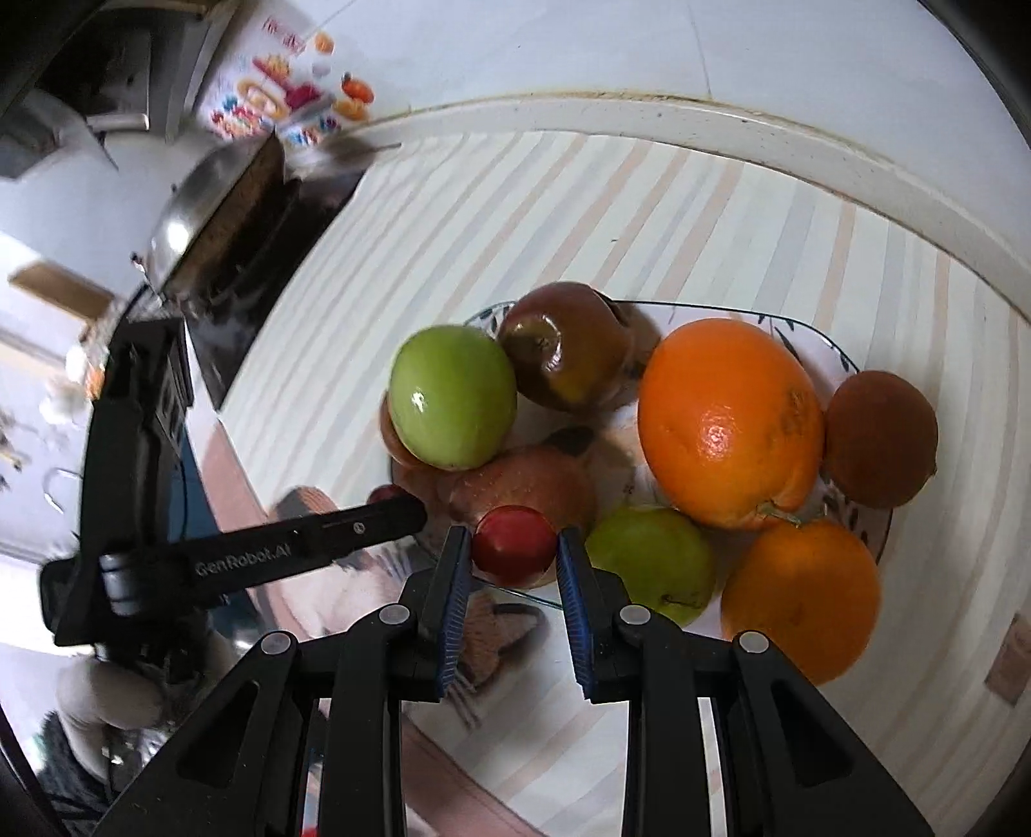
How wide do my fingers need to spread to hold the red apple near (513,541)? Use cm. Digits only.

2.5

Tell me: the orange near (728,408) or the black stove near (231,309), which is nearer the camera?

orange

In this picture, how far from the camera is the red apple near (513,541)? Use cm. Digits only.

11.7

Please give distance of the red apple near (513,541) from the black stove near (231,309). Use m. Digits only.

0.681

